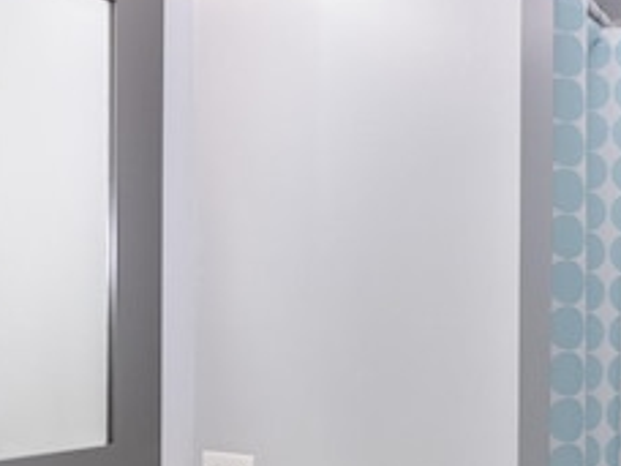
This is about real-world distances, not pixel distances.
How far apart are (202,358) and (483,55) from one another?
75cm

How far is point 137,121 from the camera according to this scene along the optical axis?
145 cm

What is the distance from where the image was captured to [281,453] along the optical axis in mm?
1354

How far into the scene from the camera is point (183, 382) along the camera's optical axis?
148 centimetres

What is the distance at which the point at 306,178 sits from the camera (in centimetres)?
138

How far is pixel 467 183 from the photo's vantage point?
1.18 m

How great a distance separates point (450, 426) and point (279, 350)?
0.36 metres

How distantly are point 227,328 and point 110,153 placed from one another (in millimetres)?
360

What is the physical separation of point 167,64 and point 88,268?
16.2 inches

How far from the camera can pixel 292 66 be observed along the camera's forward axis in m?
1.42

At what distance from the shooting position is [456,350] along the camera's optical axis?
116 centimetres

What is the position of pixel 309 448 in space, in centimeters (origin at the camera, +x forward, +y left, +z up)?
(132, 0, -38)

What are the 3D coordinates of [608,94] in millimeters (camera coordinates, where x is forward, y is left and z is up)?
(1565, -628, 289)

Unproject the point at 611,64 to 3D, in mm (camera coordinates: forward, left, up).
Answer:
(1576, -636, 352)

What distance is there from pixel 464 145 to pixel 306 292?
379 millimetres

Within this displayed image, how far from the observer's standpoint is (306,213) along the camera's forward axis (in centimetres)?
137

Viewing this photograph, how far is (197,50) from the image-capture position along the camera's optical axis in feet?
5.13

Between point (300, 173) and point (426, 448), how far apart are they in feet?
1.73
